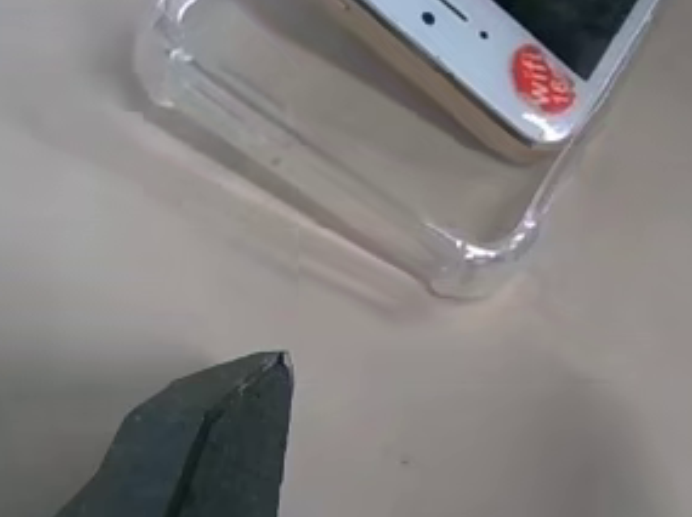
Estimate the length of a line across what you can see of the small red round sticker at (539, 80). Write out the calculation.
True span: about 1.1 cm
Endpoints: (515, 58), (569, 108)
Span in pixels = sqrt((569 - 515)^2 + (108 - 58)^2) = 74 px
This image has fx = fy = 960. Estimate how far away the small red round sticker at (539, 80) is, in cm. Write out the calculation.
Distance from the camera = focal length * true span / span in pixels = 960 * 1.1 / 74 = 14.3 cm
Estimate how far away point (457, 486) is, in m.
0.117
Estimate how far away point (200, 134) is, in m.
0.127
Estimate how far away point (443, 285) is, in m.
0.130
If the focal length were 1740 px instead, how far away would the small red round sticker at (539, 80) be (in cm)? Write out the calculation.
Distance from the camera = focal length * true span / span in pixels = 1740 * 1.1 / 74 = 25.9 cm
